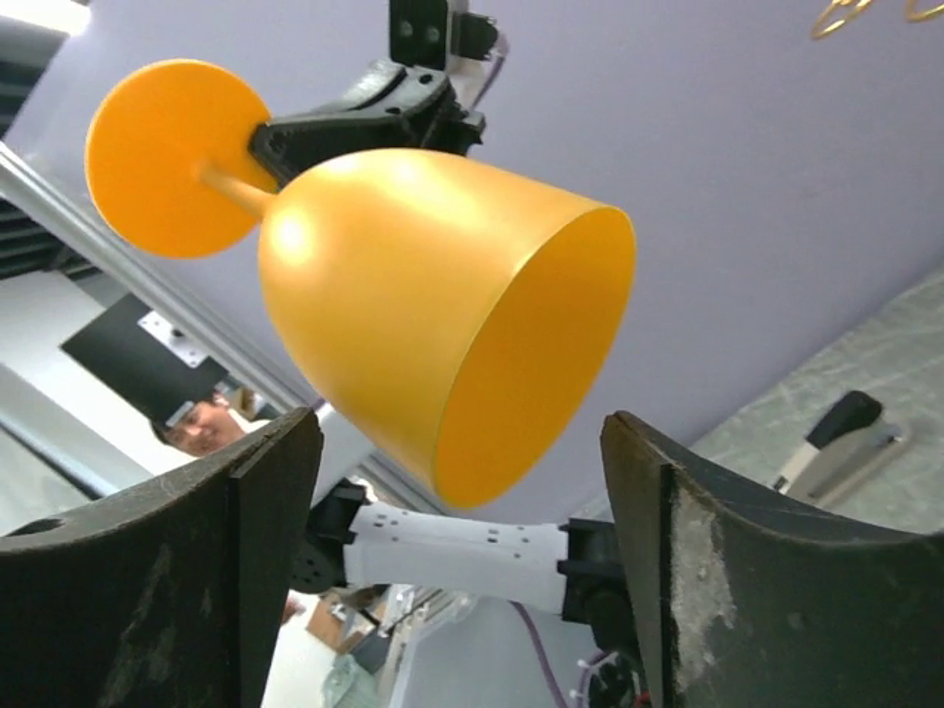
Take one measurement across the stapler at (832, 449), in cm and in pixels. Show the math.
Real span ~ 6.2 cm
Endpoints: (811, 432), (867, 477)
Span in the image = sqrt((867 - 811)**2 + (477 - 432)**2) = 72 px
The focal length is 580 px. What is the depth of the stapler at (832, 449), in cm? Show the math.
Distance = focal length * real span / span in the image = 580 * 6.2 / 72 = 49.9 cm
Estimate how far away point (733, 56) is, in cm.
60.1
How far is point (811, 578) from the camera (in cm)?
5.9
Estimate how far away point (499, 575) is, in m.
0.497
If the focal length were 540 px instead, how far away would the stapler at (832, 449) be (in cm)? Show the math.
Distance = focal length * real span / span in the image = 540 * 6.2 / 72 = 46.5 cm
